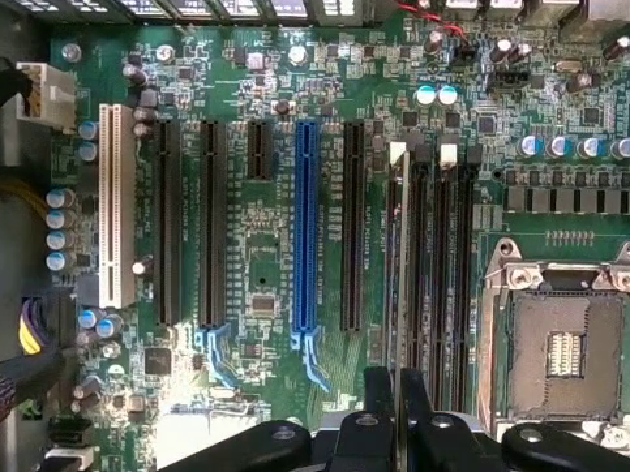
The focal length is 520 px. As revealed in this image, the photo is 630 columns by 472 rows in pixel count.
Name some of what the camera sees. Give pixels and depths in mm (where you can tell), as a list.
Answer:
- empty processor socket (566, 347): 219 mm
- ram (402, 249)

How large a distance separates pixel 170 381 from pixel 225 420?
0.03 metres

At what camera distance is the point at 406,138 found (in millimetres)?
220

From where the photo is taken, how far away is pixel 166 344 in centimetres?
23.7

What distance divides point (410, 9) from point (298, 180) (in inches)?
3.29

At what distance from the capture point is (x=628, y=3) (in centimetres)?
18.2

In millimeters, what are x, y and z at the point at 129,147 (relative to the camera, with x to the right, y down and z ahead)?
(-79, -38, 225)

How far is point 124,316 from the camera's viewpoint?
238 mm

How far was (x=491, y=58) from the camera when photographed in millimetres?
215

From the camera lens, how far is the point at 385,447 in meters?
0.10

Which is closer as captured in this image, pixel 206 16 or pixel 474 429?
pixel 474 429

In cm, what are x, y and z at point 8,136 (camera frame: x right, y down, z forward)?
(-12.8, -4.2, 22.3)

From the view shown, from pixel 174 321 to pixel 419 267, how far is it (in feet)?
0.36

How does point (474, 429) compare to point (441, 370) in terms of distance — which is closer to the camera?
point (474, 429)

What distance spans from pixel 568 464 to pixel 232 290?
0.17 metres

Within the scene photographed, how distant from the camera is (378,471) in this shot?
0.09 m

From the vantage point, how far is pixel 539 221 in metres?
0.22
